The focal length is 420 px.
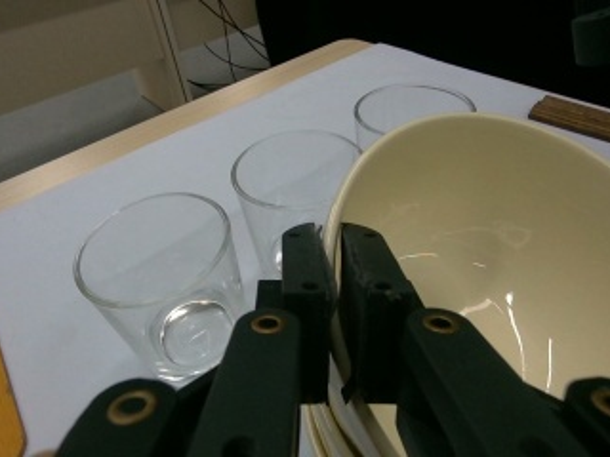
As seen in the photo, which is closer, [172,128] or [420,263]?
[420,263]

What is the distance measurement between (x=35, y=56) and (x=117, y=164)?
1273mm

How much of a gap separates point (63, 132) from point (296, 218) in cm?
215.7

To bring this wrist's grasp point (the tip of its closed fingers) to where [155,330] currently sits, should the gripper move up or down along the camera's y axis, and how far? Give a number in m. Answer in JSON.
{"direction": "down", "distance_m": 0.037}

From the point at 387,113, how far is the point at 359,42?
401 millimetres

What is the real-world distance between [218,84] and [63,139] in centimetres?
78.8

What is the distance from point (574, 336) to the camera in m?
0.14

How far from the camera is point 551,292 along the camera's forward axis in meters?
0.15

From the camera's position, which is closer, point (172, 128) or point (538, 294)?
point (538, 294)

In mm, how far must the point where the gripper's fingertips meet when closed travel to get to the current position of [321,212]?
96

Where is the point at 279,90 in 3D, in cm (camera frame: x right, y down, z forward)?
(-3.1, -16.7, 49.8)

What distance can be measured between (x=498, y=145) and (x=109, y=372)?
23.3cm

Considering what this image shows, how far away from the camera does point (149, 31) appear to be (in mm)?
1539

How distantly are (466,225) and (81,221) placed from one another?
314 mm

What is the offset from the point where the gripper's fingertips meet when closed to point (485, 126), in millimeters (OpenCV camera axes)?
(48, -39, 13)

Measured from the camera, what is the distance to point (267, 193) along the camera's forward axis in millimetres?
258

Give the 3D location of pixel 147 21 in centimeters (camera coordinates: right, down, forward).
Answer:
(-58.6, -77.1, 151.7)

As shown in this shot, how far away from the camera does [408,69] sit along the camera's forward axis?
1.649 ft

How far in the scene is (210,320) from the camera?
0.19m

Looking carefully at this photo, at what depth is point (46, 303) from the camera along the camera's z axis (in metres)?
0.28

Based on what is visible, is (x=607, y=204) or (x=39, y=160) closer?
(x=607, y=204)

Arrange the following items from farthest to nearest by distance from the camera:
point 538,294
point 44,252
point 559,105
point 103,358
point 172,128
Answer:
point 172,128
point 559,105
point 44,252
point 103,358
point 538,294

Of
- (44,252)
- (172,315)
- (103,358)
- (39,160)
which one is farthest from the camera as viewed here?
(39,160)

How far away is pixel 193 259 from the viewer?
25.0cm

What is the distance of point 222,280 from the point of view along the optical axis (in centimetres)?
18.8

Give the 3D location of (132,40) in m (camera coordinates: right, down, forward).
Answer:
(-0.642, -0.699, 1.514)

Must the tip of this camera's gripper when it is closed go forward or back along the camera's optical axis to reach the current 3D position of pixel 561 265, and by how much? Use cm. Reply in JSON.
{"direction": "forward", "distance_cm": 3.4}
